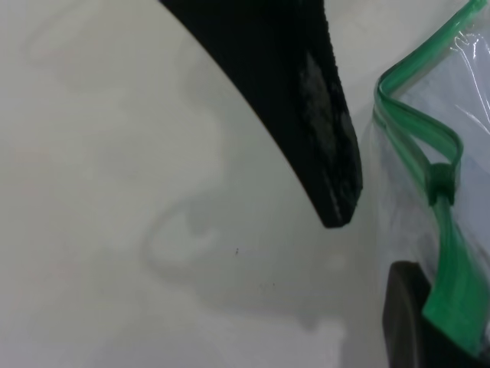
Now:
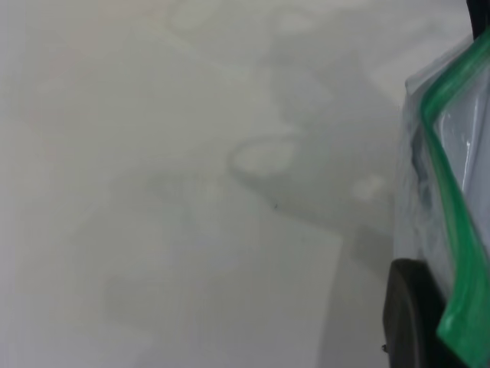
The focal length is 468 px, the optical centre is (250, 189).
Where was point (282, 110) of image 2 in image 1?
[216, 137]
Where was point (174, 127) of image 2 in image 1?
[100, 189]
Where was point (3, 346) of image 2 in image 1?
out of view
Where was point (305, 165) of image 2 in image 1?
[255, 198]
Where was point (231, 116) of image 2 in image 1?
[161, 159]
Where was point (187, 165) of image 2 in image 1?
[125, 233]
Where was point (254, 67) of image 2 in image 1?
[174, 91]
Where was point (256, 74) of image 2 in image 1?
[178, 99]
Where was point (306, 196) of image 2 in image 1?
[265, 236]
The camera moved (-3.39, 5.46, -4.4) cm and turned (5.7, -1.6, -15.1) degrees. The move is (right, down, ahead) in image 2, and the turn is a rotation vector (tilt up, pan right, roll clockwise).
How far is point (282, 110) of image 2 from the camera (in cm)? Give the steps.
Match in image 1: (216, 137)
Lens distortion: small
With the camera's turn undone = (216, 137) rotated by (-5.7, 1.6, 15.1) degrees = (238, 178)
Parallax in y = 178 - 110 = 68 px
Pixels from centre = 178 - 189 = -11 px
Depth = (focal length × move down - pixels from centre × move ahead) / parallax = (468 × 5.46 - (-11) × (-4.4)) / 68 = (2555.28 - 48.4) / 68 = 2506.88 / 68 = 36.9 cm
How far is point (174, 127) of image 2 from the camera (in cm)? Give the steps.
Match in image 1: (100, 189)
Lens distortion: small
With the camera's turn undone = (100, 189) rotated by (-5.7, 1.6, 15.1) degrees = (113, 198)
Parallax in y = 198 - 127 = 71 px
Pixels from centre = 198 - 189 = 9 px
Depth = (focal length × move down - pixels from centre × move ahead) / parallax = (468 × 5.46 - 9 × (-4.4)) / 71 = (2555.28 - (-39.6)) / 71 = 2594.88 / 71 = 36.5 cm
